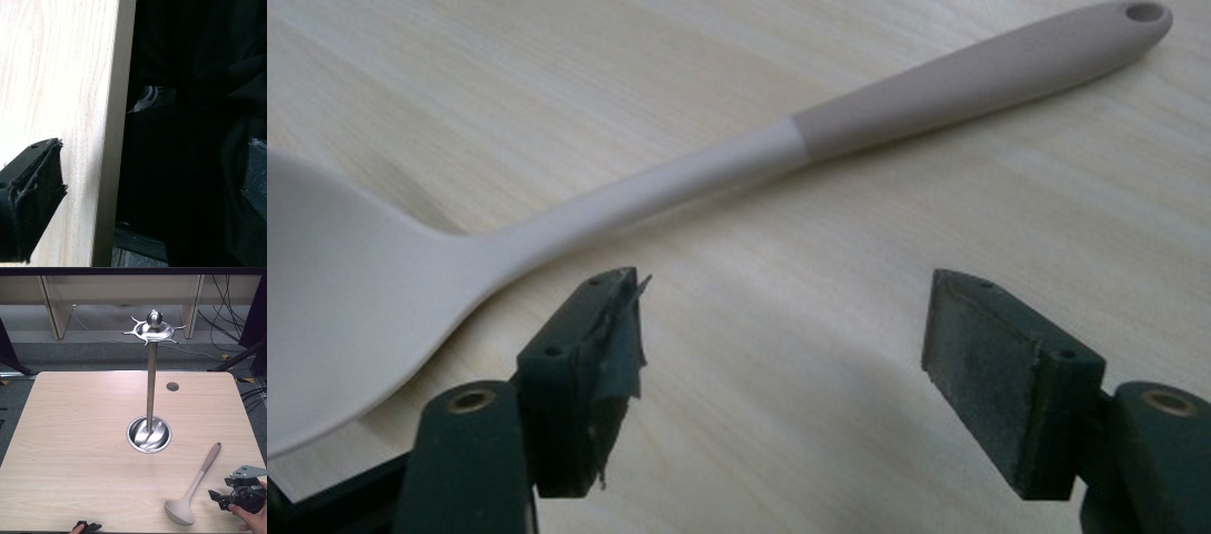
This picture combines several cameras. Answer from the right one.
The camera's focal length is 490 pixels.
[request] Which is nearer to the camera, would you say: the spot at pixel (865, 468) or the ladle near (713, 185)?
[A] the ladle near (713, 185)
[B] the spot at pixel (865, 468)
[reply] [B]
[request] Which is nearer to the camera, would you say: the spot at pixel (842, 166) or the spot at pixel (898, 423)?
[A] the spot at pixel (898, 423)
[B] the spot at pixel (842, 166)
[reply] [A]
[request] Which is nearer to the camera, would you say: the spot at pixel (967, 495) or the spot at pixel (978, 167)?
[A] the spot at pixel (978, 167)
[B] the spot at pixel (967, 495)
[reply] [B]
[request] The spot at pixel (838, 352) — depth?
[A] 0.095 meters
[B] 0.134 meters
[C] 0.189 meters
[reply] [B]
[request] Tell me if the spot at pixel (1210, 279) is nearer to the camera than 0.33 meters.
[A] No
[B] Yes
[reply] [B]
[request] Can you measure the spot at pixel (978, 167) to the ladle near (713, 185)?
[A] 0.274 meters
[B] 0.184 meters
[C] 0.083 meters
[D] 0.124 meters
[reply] [C]
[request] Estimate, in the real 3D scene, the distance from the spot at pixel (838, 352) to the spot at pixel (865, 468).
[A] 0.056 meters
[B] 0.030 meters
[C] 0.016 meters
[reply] [B]
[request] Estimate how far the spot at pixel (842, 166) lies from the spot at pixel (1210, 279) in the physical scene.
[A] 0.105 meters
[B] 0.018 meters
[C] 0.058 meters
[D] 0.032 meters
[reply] [A]
